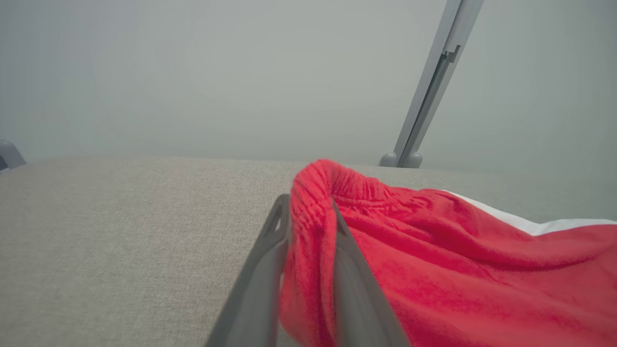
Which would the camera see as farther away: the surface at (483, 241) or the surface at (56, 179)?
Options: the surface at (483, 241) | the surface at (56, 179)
the surface at (56, 179)
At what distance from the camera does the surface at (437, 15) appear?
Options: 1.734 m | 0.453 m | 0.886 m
0.453 m
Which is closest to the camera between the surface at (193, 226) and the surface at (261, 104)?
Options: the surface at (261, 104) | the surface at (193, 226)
the surface at (193, 226)
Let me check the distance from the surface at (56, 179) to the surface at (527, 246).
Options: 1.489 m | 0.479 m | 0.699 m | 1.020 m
0.479 m
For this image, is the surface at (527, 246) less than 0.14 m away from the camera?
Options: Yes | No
No
